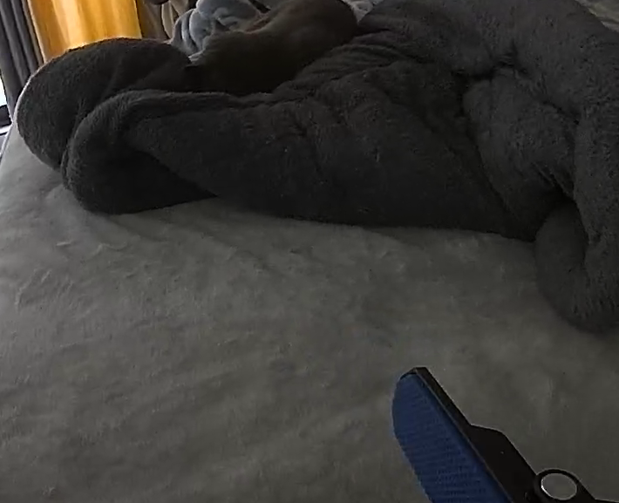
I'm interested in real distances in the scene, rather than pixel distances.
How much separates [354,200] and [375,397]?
226mm

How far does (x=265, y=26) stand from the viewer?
0.67 metres

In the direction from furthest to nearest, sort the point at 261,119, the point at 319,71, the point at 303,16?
1. the point at 303,16
2. the point at 319,71
3. the point at 261,119

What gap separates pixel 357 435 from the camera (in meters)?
0.30

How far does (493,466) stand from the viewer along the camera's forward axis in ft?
0.27

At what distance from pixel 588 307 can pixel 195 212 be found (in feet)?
1.30

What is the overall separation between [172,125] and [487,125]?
0.30 metres

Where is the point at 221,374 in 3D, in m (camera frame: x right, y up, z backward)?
(-0.056, -0.081, -0.344)

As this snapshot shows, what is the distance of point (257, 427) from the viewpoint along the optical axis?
30.6 cm

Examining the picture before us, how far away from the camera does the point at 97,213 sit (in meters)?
0.56

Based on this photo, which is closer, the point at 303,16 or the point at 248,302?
the point at 248,302

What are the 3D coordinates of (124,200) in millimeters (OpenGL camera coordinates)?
(-199, 56, -555)

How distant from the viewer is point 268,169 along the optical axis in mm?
508

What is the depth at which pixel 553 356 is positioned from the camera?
1.103 ft

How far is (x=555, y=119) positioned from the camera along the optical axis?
35.1cm

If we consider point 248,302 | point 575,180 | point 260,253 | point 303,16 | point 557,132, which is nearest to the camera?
point 575,180

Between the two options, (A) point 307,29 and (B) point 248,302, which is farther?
(A) point 307,29

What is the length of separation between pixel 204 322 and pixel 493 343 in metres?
0.21

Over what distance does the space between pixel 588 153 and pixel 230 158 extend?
32.9 cm

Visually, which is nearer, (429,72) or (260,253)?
(260,253)

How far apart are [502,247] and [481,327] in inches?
4.71

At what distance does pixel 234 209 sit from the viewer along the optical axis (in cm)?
56.3

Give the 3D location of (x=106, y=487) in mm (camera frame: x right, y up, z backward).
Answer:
(-107, -135, -266)
